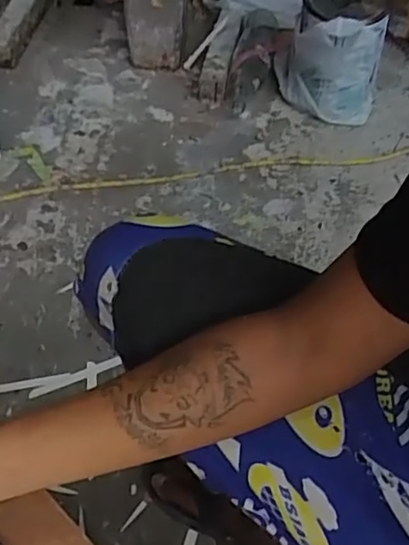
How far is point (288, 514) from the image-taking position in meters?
0.427

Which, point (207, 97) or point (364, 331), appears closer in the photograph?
point (364, 331)

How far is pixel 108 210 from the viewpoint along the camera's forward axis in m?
1.112

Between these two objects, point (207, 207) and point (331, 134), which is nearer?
point (207, 207)

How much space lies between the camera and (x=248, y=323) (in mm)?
415

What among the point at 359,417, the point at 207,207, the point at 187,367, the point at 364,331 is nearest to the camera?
the point at 364,331

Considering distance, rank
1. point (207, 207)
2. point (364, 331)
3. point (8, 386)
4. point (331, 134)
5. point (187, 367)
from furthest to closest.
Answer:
point (331, 134) > point (207, 207) > point (8, 386) > point (187, 367) > point (364, 331)

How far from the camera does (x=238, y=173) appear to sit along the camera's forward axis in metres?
1.168

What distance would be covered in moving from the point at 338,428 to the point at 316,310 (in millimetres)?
106

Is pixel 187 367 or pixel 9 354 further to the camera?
pixel 9 354

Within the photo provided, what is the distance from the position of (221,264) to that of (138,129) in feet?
2.772

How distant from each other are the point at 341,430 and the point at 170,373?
0.461ft

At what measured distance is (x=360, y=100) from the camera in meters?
1.237

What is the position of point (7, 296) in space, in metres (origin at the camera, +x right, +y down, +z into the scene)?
(-0.325, 0.042, 1.010)

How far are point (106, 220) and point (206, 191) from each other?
194 mm

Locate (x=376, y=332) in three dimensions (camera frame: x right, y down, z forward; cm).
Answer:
(10.7, 3.7, 36.2)

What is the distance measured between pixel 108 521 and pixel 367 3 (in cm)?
98.5

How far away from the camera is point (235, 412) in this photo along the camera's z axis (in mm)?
403

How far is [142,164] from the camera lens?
3.871 ft

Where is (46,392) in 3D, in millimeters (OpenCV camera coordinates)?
(-239, 182, 904)

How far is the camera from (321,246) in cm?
106.9

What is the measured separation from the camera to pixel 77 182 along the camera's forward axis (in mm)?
1151

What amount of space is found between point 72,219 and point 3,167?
0.189 metres
